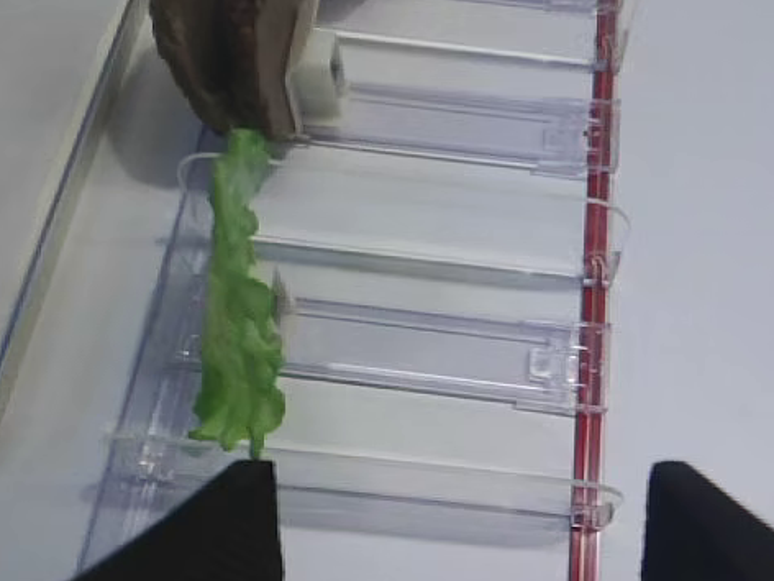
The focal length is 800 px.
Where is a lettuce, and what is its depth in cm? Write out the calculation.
Pixel: (240, 402)
Opposite edges: (235, 445), (261, 134)
Apparent span = sqrt((261 - 235)**2 + (445 - 134)**2) = 312 px
Actual span ~ 10.4 cm
Depth = focal length * actual span / apparent span = 800 * 10.4 / 312 = 26.7 cm
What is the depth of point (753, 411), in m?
0.33
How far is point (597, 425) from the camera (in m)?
0.32
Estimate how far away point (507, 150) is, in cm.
37.3
